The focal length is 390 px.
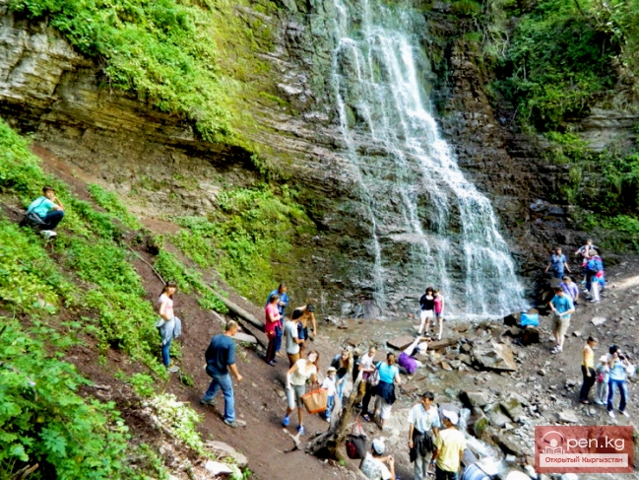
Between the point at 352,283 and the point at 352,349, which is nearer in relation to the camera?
the point at 352,349

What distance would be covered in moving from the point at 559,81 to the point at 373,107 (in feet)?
31.6

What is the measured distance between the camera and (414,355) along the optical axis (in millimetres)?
11722

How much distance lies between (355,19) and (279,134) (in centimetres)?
1079

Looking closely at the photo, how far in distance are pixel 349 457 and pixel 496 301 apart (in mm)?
11203

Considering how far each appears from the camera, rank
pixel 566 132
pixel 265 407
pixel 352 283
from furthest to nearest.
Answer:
1. pixel 566 132
2. pixel 352 283
3. pixel 265 407

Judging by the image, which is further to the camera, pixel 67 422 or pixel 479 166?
pixel 479 166

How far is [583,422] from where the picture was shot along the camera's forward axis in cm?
894

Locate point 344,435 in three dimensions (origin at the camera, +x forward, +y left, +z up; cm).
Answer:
(661, -42, -333)

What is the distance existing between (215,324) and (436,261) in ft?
33.0

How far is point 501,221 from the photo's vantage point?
17.3 metres

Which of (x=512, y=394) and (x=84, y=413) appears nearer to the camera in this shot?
(x=84, y=413)

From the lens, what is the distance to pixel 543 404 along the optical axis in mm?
9656

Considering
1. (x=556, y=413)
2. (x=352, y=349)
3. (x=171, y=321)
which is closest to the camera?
(x=171, y=321)

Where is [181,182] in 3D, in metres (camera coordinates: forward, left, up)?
(13.13, 4.68, 1.94)

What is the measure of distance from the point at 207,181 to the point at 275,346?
23.1 feet

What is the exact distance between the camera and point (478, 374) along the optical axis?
1094cm

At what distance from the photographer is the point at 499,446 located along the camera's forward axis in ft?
27.4

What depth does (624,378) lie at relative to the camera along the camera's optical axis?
891 centimetres

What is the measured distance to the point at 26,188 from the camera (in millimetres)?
8306

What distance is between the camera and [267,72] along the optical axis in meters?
17.2

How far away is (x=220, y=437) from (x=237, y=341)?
3594mm

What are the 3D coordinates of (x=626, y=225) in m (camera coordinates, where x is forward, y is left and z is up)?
(16.00, -12.73, 0.61)
